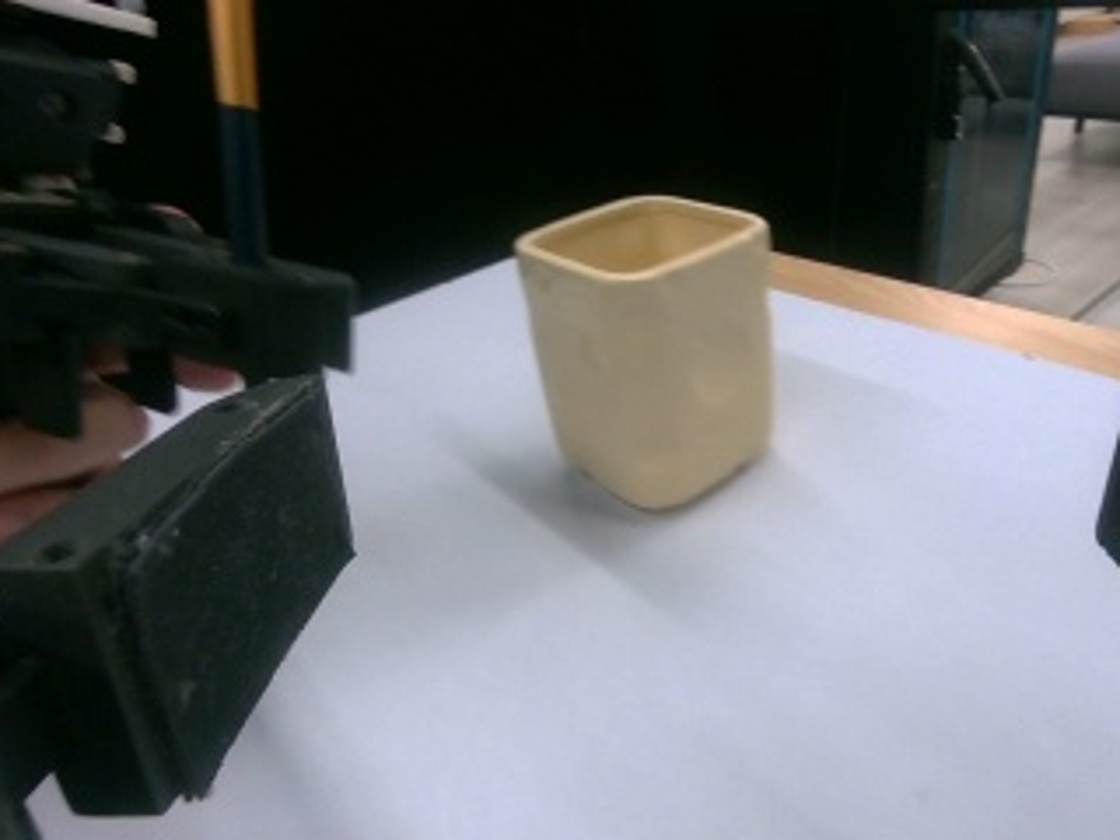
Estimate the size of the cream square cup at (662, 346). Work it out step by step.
Actual span ≈ 13.7 cm
Edges: (633, 197), (692, 496)
Span in the image = sqrt((692 - 633)^2 + (496 - 197)^2) = 305 px
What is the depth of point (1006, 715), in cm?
23.2
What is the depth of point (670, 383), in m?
0.292
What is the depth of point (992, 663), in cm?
24.9
